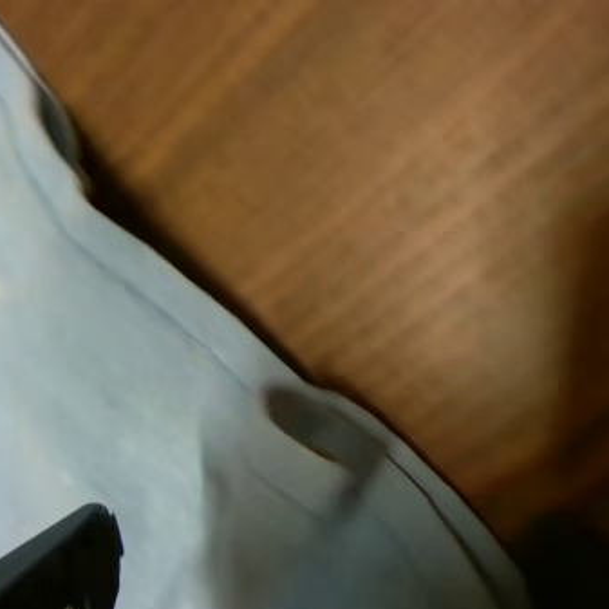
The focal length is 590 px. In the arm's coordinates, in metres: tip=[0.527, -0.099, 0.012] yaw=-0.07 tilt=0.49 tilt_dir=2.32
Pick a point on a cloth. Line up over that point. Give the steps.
Cloth: pixel (4, 376)
Where the gripper would land: (351, 501)
Error right in the image ~ -0.090 m
Error up in the image ~ 0.017 m
Image right, in the arm's axes = (cos(yaw), sin(yaw)) = (cos(-0.07), sin(-0.07)) = (0.998, -0.070)
Image up, in the arm's axes = (-sin(yaw), cos(yaw)) = (0.070, 0.998)
Move = error right * image right + error up * image up = -0.090 * (0.998, -0.070) + 0.017 * (0.070, 0.998) = (-0.089, 0.023) m
New position = tip + move = (0.527, -0.099) + (-0.089, 0.023) = (0.438, -0.076) m
Length of the move = sqrt((-0.089)**2 + 0.023**2) = 0.092 m
Lined up already (within 0.02 m)? 0.092 >= 0.02, so no
